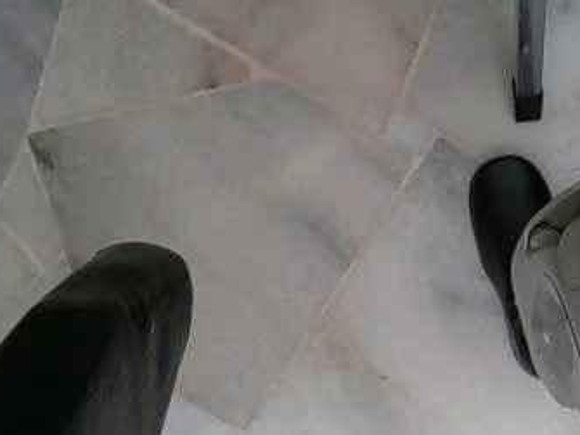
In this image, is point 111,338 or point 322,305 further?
point 322,305

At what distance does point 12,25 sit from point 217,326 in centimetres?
33.4

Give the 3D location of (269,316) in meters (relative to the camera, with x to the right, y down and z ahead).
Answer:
(-0.018, 0.091, 0.650)

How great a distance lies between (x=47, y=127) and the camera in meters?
0.68

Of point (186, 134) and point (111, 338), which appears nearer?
point (111, 338)

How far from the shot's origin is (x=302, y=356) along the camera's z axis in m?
0.65

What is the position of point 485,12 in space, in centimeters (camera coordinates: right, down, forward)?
(16.3, -17.1, 57.3)

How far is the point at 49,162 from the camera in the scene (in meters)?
0.68

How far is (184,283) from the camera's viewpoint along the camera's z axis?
102 mm

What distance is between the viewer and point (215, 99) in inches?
25.07

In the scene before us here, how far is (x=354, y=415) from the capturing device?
644 millimetres

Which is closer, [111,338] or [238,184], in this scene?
[111,338]

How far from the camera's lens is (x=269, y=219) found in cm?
63.9

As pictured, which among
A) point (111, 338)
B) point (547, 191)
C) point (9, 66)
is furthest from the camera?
point (9, 66)

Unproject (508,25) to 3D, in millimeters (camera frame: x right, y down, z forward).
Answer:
(182, -161, 570)

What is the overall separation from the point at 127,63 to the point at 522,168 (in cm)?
36.3

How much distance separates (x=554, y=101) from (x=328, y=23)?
204 mm

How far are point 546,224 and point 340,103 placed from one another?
0.31m

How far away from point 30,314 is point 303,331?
577mm

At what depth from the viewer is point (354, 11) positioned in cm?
59.9

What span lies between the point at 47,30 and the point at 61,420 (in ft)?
2.17

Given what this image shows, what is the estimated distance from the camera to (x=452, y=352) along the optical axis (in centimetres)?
61.5

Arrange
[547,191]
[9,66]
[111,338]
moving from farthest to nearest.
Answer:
[9,66]
[547,191]
[111,338]
